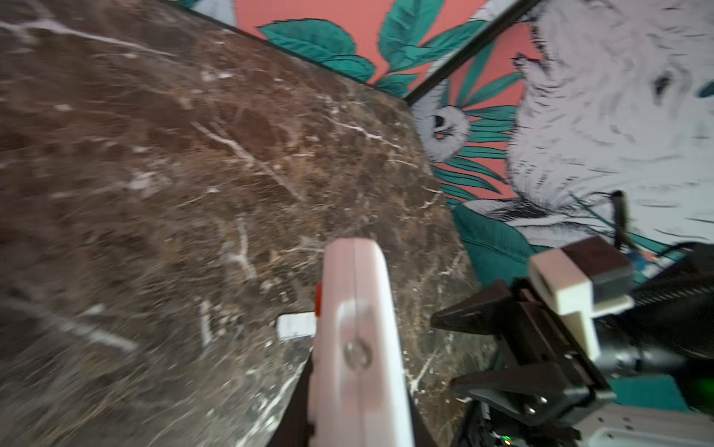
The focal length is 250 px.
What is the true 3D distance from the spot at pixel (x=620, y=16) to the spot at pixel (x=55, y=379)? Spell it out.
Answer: one hundred centimetres
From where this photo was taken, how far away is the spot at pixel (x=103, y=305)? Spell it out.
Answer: twenty centimetres
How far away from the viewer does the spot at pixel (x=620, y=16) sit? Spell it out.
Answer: fifty-four centimetres
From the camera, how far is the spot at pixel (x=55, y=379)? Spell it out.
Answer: eighteen centimetres
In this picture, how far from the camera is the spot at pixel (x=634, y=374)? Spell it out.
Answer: twenty-one centimetres
